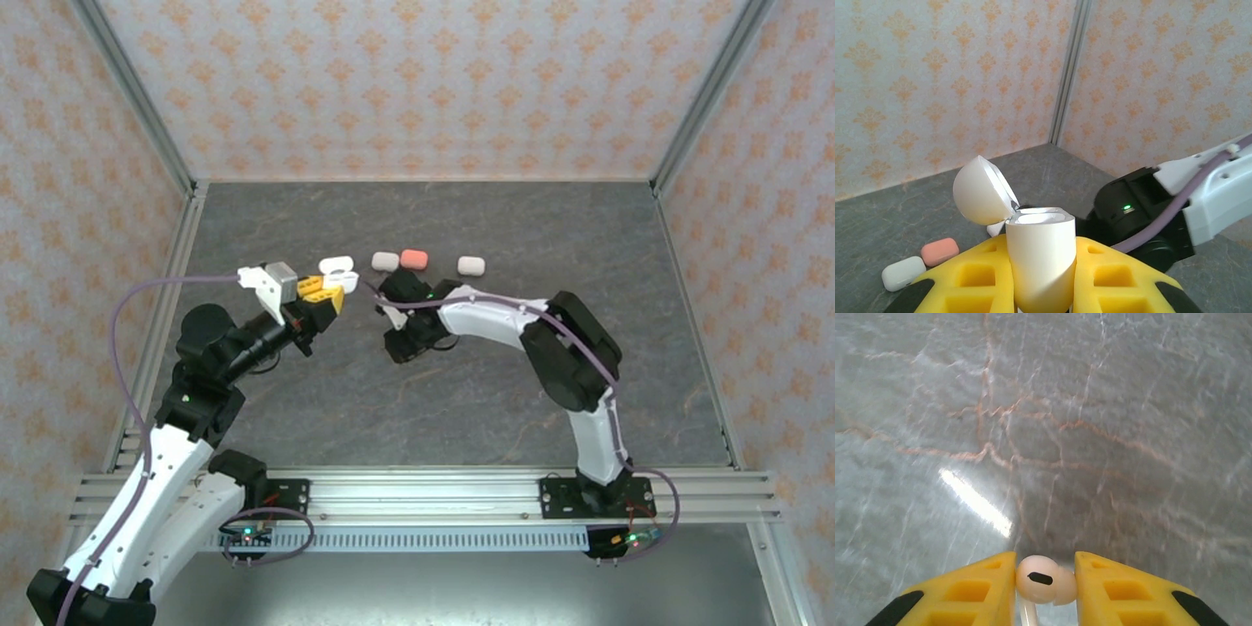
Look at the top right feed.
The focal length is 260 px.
measured depth of the case at x=1037, y=244	2.6 inches.
straight-line distance the case at x=1037, y=244 to the spot at x=1148, y=13	32.8 inches.
line length the spot at x=905, y=216 to the spot at x=1190, y=294	22.8 inches.
distance camera to the spot at x=905, y=216	20.7 inches.
farther from camera (the spot at x=1190, y=294 vs the spot at x=1170, y=86)	The spot at x=1170, y=86.
straight-line distance the spot at x=868, y=254 to the spot at x=1117, y=264	19.6 inches.
measured distance the spot at x=1133, y=105 to the spot at x=1170, y=86	4.6 inches.
nearest to cam (the spot at x=1117, y=264|the spot at x=1148, y=13)	The spot at x=1117, y=264.
